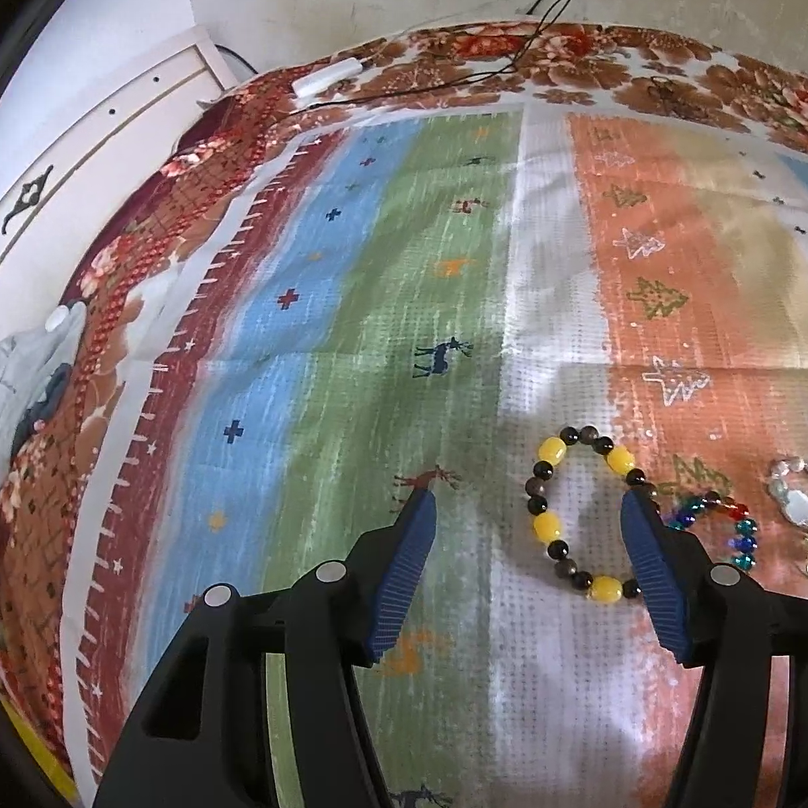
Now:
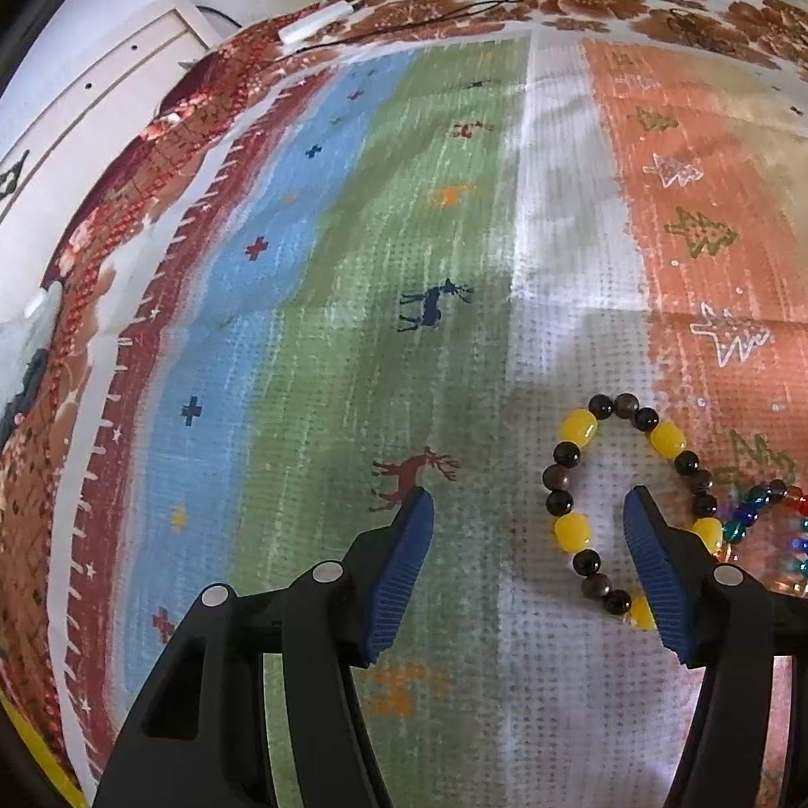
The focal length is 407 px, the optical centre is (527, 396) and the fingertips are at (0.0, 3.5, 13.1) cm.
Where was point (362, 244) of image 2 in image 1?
[383, 305]
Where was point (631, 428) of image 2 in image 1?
[592, 451]
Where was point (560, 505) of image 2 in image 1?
[537, 507]
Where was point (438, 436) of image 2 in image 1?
[445, 457]
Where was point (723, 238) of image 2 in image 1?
[675, 302]
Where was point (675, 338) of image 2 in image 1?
[630, 384]
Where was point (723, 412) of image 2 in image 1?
[667, 440]
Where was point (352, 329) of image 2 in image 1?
[376, 373]
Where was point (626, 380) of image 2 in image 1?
[590, 416]
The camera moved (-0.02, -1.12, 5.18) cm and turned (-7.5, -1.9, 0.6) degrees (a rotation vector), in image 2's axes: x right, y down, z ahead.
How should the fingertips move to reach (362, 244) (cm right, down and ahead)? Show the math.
Match in image 1: (383, 305)
Lens distortion: too large to triangulate
Estimated depth ≈ 20.0 cm
Right of the camera ≈ -9.1 cm
Down from the camera ≈ -8.3 cm
From the fingertips = (right, down, depth) - fingertips = (-9.1, -8.3, 20.0) - (0.0, 3.5, 13.1) = (-9.1, -11.8, 6.9) cm
Would closing now pinch that exact spot? no
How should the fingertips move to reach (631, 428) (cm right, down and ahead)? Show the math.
Match in image 1: (592, 451)
Lens distortion: small
Without the rotation = (592, 451) rotated by (7.5, 1.9, -0.6) degrees = (606, 397)
Shift in y = 397 - 428 = -31 px
Pixels from centre = 397 - 396 = 1 px
Depth = (focal length × move down - pixels from centre × move ahead) / shift = (407 × (-1.12) - 1 × 5.18) / (-31) = (-455.84 - 5.18) / (-31) = -461.02 / (-31) = 14.9 cm
Right of the camera = (x - centre x) × depth / focal length = (631 - 527) × 14.9 / 407 = 3.8 cm
Down from the camera = (y - centre y) × depth / focal length = (428 - 396) × 14.9 / 407 = 1.2 cm
From the fingertips = (right, down, depth) - fingertips = (3.8, 1.2, 14.9) - (0.0, 3.5, 13.1) = (3.8, -2.3, 1.8) cm
Would closing now pinch that exact spot? no
